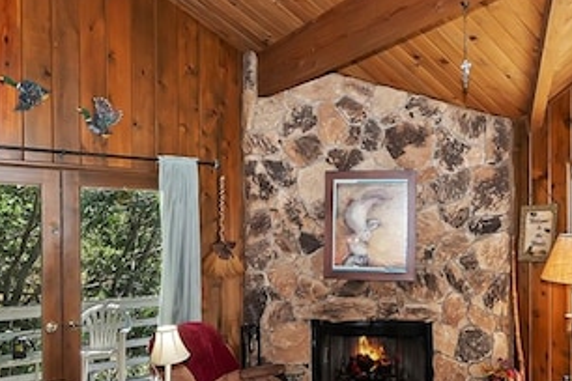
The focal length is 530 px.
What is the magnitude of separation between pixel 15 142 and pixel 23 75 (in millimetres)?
470

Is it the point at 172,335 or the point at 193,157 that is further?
the point at 193,157

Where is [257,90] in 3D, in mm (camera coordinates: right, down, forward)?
(-215, -857, 4747)

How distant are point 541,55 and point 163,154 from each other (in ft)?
9.55

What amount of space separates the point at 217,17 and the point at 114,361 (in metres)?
2.82

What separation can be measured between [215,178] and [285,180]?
23.2 inches

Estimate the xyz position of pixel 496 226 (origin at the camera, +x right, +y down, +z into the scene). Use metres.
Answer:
(1.72, 0.30, 4.08)

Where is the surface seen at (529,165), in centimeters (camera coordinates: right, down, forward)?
(199, -20, 406)

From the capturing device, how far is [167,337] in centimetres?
295

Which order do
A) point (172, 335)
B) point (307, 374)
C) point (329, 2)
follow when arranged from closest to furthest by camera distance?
1. point (172, 335)
2. point (329, 2)
3. point (307, 374)

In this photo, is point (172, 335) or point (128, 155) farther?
point (128, 155)

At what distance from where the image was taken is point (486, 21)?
3272 millimetres

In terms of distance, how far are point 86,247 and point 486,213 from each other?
3090 millimetres

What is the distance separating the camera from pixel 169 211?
170 inches

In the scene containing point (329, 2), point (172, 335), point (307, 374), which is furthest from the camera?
point (307, 374)

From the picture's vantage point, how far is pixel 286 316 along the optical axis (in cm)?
447

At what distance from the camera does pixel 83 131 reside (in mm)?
4156

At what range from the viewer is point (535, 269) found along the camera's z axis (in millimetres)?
3958

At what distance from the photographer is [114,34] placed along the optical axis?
14.3 ft

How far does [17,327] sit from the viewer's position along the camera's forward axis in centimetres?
388

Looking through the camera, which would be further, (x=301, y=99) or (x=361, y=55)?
(x=301, y=99)

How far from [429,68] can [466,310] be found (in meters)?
1.95

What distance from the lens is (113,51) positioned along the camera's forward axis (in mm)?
4325
